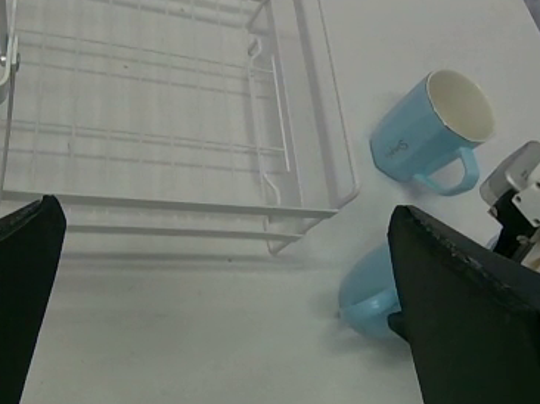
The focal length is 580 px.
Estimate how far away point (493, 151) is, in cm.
71.0
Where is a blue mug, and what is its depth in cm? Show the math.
Location: (434, 127)
Endpoints: (417, 180), (453, 71)
Size in pixels = √((453 - 417)² + (180 - 71)²) = 115 px
Real size ≈ 11.3 cm
Depth = focal length · real size / size in pixels = 580 · 11.3 / 115 = 57.0 cm
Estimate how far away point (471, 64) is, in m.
0.780
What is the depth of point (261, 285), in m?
0.492
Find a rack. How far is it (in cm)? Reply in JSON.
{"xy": [126, 62], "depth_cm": 54.3}
